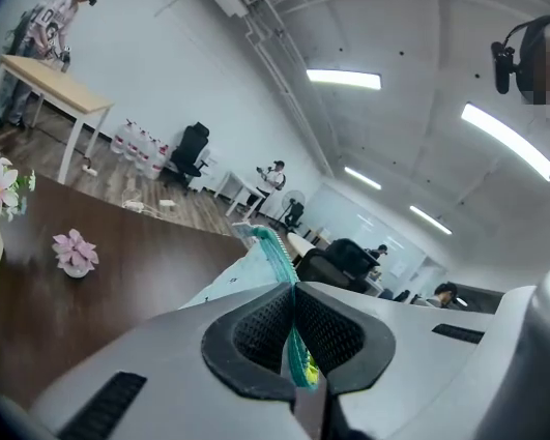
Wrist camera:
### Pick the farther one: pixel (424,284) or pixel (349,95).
Pixel (424,284), I'd say.

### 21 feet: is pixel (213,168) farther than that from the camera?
no

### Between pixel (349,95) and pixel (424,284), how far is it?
18.4 feet

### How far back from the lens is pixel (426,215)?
9.5 feet.

